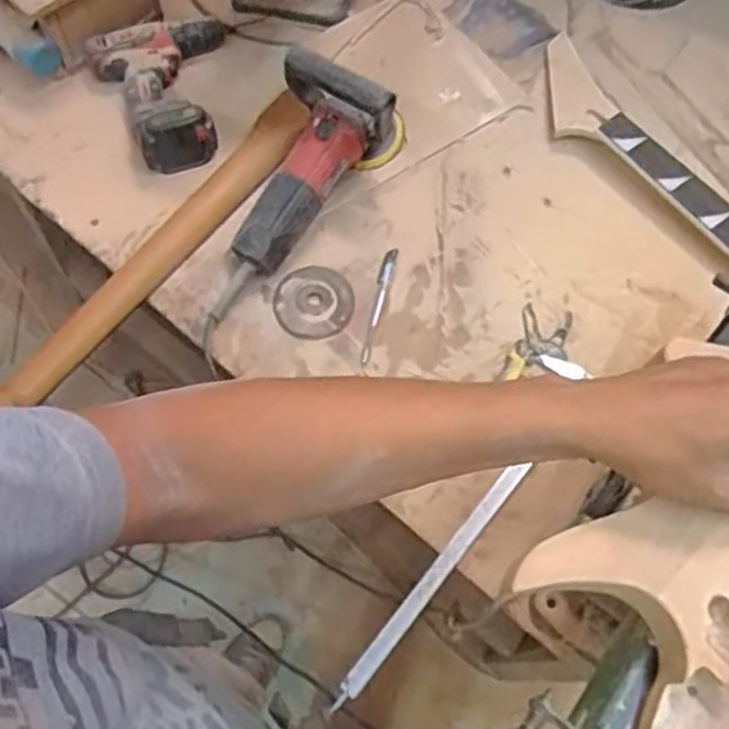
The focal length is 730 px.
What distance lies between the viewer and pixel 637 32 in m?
0.961

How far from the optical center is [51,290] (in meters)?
1.562

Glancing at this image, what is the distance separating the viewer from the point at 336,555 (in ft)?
4.453

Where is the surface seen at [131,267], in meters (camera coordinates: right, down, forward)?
(-0.263, -0.111, 0.802)

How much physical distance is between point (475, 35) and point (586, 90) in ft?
0.545

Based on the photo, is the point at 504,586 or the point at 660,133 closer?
the point at 504,586

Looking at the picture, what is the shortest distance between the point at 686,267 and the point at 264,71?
57.2 cm

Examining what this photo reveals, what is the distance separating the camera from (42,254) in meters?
1.523

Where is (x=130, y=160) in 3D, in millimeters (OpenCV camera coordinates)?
(-289, -252, 869)

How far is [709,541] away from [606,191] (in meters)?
0.534

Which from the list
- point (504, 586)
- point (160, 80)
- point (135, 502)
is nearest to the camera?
point (135, 502)

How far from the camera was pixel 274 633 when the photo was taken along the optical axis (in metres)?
1.324

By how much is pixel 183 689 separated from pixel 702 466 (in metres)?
0.323

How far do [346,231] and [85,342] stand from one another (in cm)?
31.6

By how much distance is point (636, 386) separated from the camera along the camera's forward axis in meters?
0.408

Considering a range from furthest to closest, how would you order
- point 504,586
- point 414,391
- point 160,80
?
point 160,80 > point 504,586 > point 414,391

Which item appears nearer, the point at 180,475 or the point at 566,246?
the point at 180,475

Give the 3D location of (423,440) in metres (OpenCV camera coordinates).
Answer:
(0.029, 0.038, 0.385)

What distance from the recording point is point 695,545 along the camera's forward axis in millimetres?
426

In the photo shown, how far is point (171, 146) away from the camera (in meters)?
0.831

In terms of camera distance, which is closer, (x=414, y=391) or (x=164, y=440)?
(x=164, y=440)

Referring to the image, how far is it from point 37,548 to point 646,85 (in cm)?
90.5

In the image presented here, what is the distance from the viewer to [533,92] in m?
0.920
